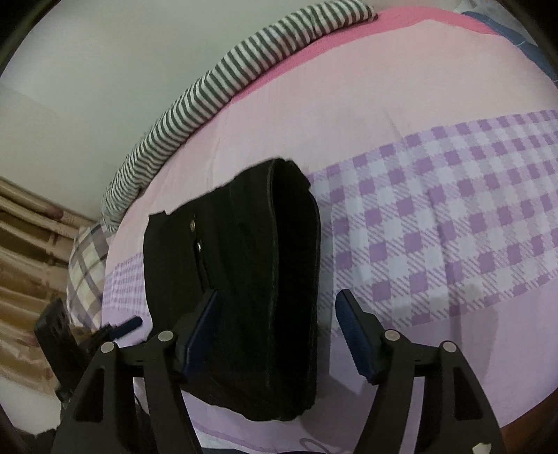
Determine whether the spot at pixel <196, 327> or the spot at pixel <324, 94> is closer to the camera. spot at pixel <196, 327>
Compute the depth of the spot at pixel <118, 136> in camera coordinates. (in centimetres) 51.9
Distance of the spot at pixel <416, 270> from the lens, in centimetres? 11.4
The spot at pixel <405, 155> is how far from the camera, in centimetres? 13.8
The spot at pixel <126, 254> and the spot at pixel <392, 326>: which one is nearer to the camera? spot at pixel <392, 326>
